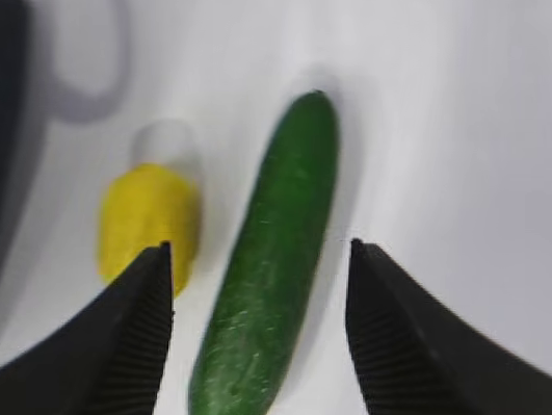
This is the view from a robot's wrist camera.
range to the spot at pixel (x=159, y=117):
12.3 inches
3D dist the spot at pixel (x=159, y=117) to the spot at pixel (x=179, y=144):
0.8 inches
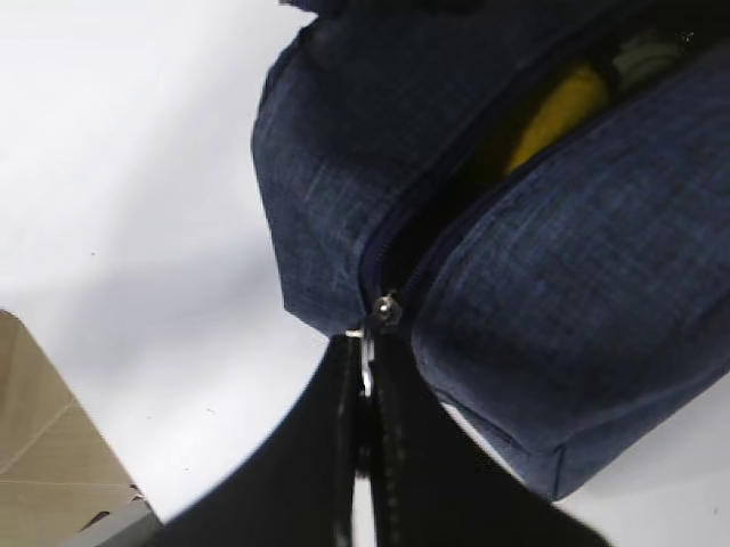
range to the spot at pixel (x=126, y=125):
13.6 inches
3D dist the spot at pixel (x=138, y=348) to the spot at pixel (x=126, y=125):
5.4 inches
